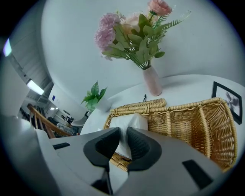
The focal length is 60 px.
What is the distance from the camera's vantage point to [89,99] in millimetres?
317

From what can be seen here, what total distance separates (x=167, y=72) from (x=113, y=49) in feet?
0.960

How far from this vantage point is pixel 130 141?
93 mm

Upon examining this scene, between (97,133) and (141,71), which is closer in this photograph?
(97,133)

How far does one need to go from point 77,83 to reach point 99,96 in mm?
585

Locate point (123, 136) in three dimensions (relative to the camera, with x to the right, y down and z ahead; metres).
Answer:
(0.000, 0.075, 0.104)

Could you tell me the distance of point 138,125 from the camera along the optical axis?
117 millimetres

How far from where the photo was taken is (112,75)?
1.296ft

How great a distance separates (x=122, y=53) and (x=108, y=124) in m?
0.229

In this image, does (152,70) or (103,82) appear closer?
(152,70)

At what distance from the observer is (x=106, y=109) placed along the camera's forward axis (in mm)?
388

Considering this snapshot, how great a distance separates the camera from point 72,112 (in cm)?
216.4

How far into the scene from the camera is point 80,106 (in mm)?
2161

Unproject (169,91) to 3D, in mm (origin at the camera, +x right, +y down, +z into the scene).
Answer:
(199, -31, 212)

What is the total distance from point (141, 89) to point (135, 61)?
191mm

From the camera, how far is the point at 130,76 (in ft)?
1.162

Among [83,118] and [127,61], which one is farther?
[83,118]
